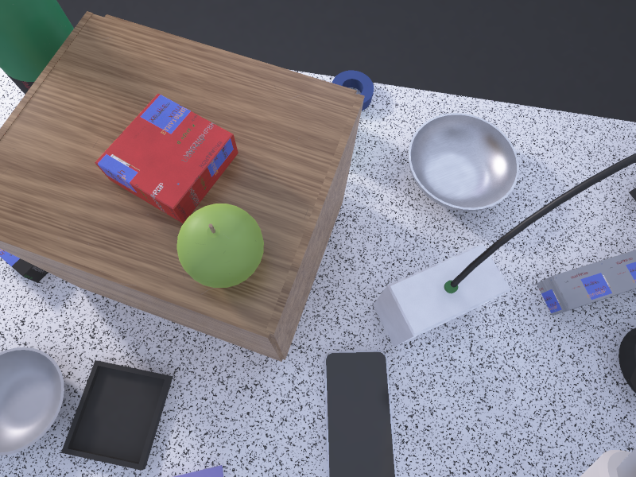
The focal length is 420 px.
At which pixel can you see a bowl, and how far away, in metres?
(28,397), 0.486 metres

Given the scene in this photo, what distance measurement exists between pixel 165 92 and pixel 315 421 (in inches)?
15.14

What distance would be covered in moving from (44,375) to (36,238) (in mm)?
253

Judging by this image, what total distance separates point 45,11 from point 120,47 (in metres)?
0.09

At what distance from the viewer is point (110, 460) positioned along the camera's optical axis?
46.0cm

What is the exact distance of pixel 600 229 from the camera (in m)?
0.59

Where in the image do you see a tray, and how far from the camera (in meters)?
[118, 415], 0.483 meters

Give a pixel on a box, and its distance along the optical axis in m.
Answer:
[168, 157], 0.323 m

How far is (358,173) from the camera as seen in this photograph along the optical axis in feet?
1.99

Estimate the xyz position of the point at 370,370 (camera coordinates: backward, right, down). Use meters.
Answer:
(-0.505, 0.062, 0.157)

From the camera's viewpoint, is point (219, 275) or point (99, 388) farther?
point (99, 388)

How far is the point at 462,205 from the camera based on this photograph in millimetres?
580

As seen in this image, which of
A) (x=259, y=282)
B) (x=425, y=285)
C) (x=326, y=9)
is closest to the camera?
(x=259, y=282)

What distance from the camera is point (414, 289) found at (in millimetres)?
445

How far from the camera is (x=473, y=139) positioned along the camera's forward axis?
617mm

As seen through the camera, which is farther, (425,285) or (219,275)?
(425,285)

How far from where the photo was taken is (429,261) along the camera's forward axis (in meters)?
0.56

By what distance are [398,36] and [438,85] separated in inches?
9.83

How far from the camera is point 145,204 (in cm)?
34.0

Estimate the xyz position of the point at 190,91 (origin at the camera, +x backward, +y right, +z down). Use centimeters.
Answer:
(-38.0, -11.4, -13.2)
